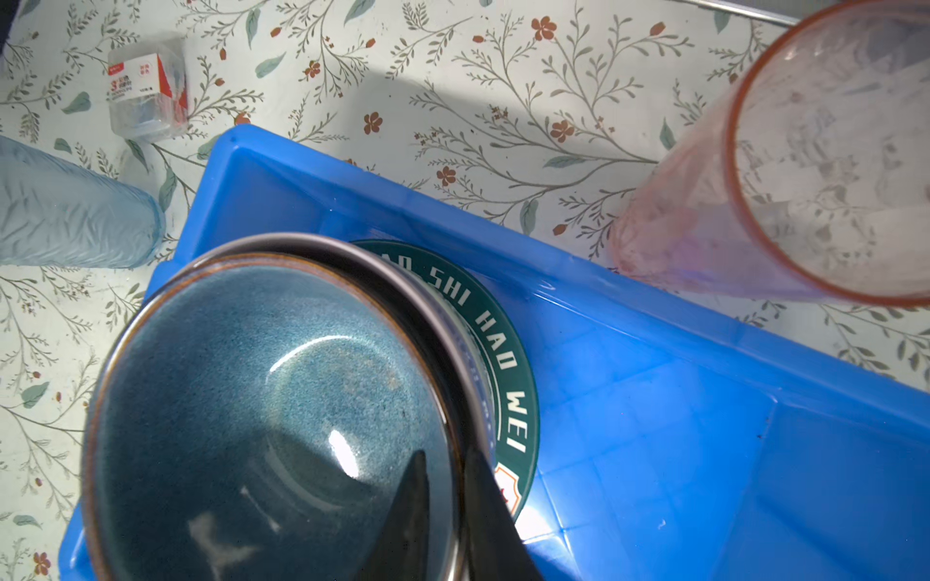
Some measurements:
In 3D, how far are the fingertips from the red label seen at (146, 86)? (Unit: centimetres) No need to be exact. 36 centimetres
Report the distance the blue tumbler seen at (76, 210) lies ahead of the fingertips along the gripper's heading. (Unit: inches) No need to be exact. 6 inches
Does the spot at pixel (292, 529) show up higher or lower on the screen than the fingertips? lower
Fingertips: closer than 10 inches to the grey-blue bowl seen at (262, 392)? yes
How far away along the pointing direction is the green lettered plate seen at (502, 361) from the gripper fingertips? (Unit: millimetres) 92 millimetres
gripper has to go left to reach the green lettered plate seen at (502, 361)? no
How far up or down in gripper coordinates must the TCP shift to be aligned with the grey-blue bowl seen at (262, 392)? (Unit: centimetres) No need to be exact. 3 centimetres down
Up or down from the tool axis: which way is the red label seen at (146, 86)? up
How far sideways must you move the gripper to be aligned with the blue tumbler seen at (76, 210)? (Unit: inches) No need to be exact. 10 inches to the left
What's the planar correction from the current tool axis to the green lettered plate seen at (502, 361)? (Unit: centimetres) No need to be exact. 3 centimetres to the right; 4 centimetres down
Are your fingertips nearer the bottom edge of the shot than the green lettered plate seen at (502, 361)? yes
